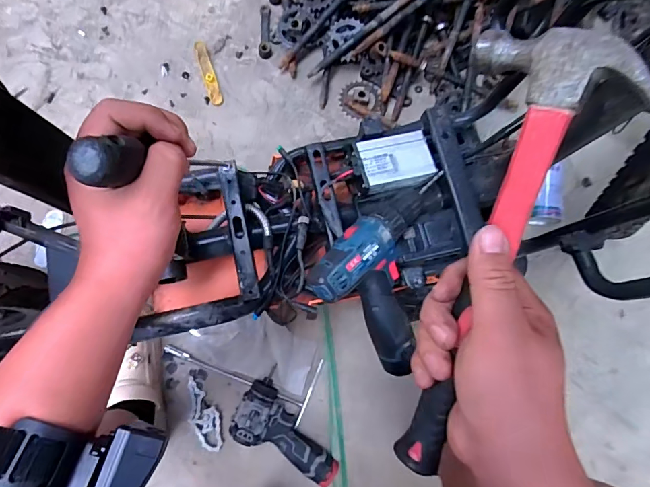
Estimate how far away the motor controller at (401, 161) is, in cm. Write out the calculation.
Opposite edges: (362, 168), (431, 154)
True size ≈ 9.6 cm
Size in the image = √((431 − 362)² + (168 − 154)²) = 70 px
Focal length ≈ 410 px
Distance = focal length × true size / size in the image = 410 × 9.6 / 70 = 56.2 cm
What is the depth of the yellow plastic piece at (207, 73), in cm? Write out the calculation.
Opposite edges: (198, 41), (217, 106)
True size ≈ 14.4 cm
Size in the image = √((217 − 198)² + (106 − 41)²) = 68 px
Distance = focal length × true size / size in the image = 410 × 14.4 / 68 = 86.8 cm
